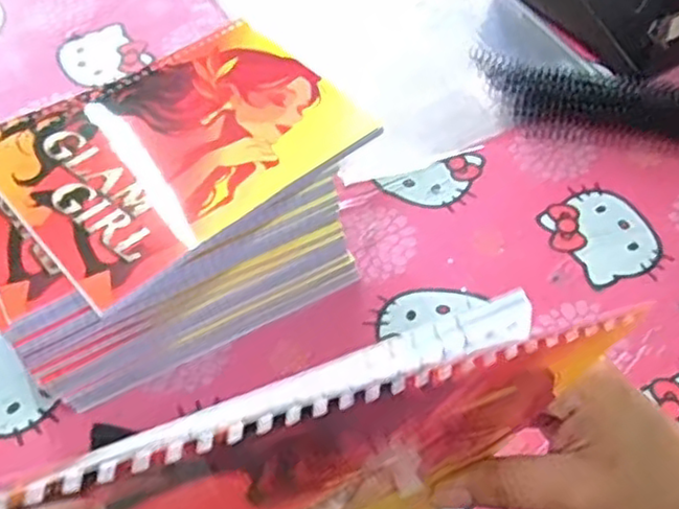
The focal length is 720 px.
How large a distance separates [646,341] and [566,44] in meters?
0.302

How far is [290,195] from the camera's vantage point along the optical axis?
42.6 centimetres

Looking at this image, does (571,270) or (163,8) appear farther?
(163,8)

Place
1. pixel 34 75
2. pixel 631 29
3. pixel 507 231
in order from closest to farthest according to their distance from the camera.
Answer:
pixel 507 231 < pixel 631 29 < pixel 34 75

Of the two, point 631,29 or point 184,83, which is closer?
point 184,83

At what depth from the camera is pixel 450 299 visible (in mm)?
489

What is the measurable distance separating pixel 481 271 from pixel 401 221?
0.073 metres

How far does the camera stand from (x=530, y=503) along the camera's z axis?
0.871ft

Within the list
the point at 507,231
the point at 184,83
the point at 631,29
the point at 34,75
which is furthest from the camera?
the point at 34,75

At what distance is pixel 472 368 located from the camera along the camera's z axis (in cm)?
17.2

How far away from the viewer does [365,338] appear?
47.3 cm

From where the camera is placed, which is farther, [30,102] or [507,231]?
[30,102]

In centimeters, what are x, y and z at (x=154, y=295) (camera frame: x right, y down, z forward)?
(-9.8, 2.1, 39.0)

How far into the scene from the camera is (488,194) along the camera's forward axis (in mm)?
540

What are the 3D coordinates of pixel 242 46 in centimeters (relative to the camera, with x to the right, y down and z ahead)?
(-6.5, -14.2, 49.3)

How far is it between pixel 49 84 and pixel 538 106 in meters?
0.415

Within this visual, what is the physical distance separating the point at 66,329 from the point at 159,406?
81 mm

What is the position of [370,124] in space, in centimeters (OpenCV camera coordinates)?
(2.0, -8.0, 44.3)

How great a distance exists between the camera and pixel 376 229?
1.729 feet

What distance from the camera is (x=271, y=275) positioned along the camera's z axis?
0.458 meters

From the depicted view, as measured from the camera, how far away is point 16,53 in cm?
65.6

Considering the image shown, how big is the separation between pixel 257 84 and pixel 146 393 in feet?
0.683

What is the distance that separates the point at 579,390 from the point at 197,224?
0.755ft
